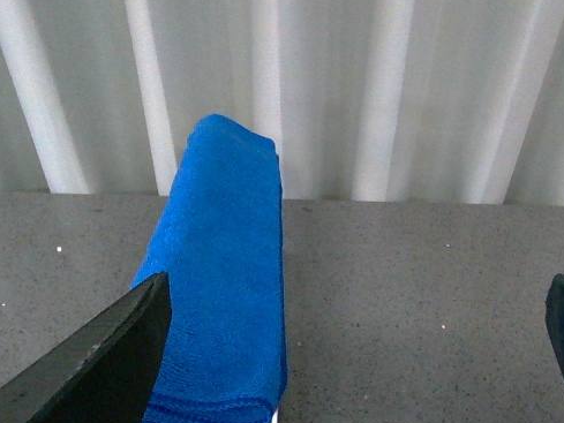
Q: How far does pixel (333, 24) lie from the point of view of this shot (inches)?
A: 22
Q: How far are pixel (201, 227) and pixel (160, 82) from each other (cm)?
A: 29
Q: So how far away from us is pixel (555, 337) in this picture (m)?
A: 0.09
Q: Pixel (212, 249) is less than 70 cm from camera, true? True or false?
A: True
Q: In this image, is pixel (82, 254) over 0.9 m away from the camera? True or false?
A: False
